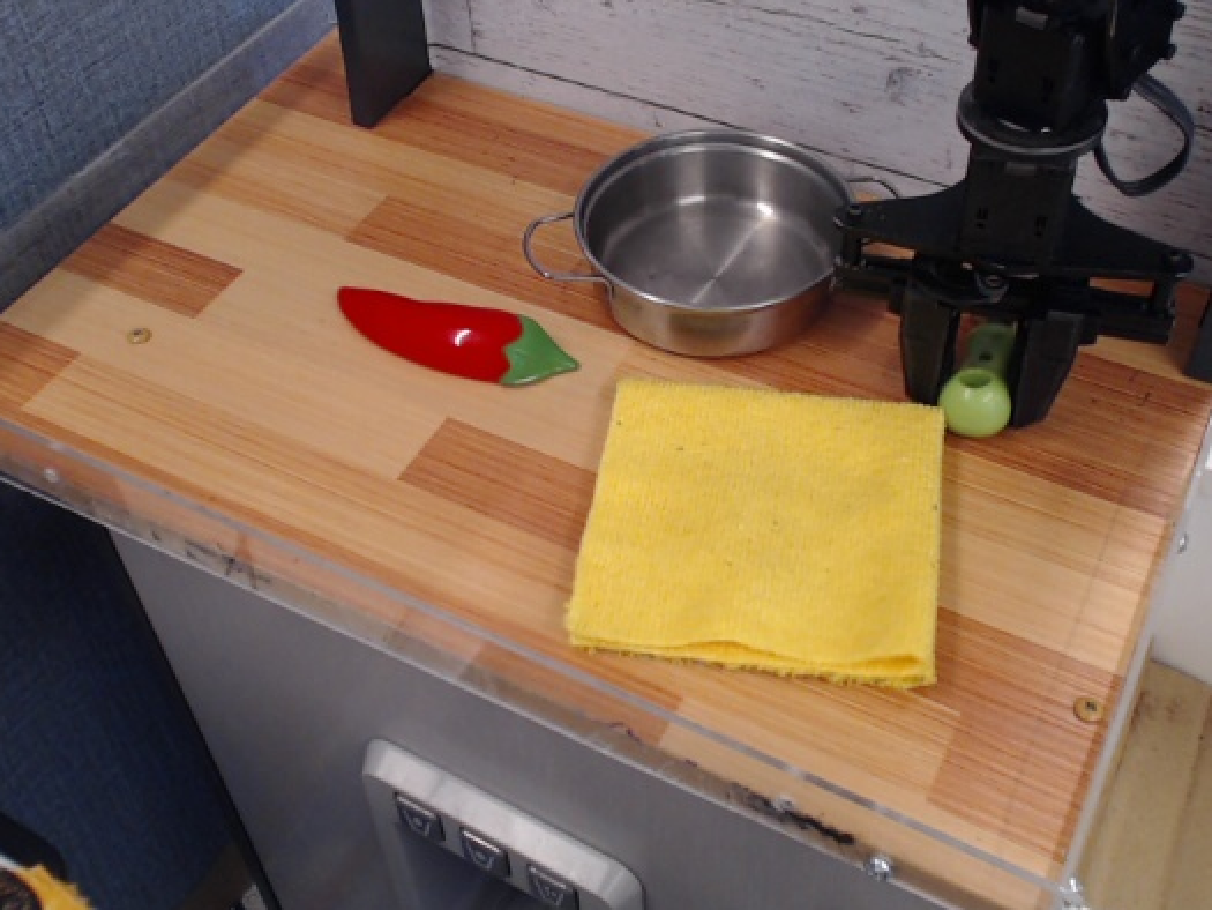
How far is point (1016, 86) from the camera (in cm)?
37.5
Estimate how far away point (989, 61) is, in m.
0.376
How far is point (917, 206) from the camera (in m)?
0.432
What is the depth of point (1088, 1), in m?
0.364
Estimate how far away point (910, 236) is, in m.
0.422
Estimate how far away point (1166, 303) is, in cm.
42.2
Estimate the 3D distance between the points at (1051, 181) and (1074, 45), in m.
0.045
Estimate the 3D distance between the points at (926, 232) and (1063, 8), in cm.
8.3
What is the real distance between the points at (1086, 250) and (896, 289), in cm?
5.8
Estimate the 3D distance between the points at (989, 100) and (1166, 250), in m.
0.076
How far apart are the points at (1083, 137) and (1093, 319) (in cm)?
7.0
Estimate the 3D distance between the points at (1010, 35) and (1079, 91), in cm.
2.4
